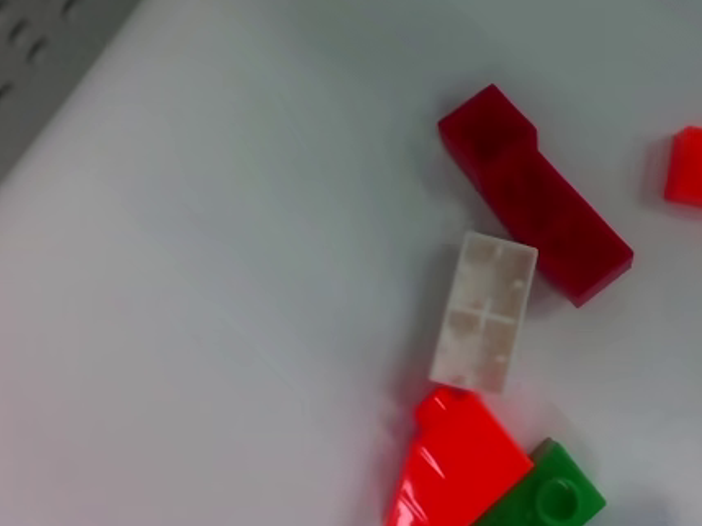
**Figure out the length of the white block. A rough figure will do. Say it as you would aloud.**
Three centimetres

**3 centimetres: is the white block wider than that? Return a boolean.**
False

